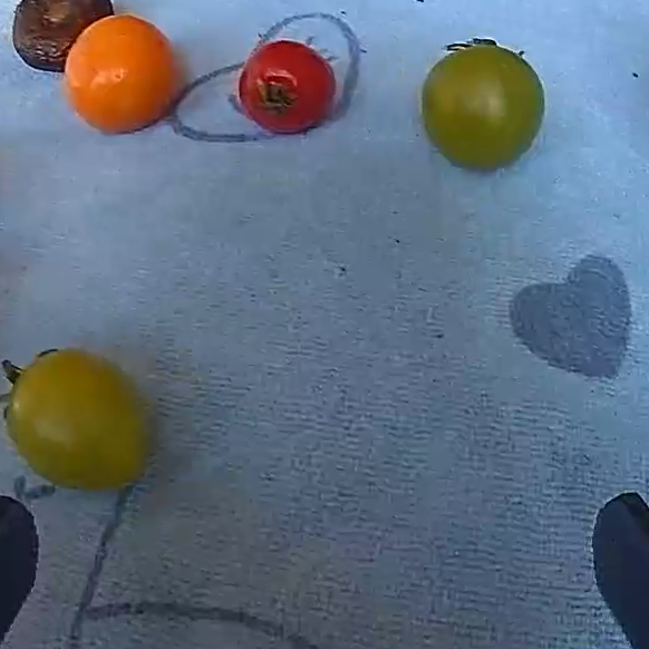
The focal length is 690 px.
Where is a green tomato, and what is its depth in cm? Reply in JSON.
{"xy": [481, 95], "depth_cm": 17.0}
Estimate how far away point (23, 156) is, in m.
0.207
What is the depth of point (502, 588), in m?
0.120
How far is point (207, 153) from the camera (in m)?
0.201
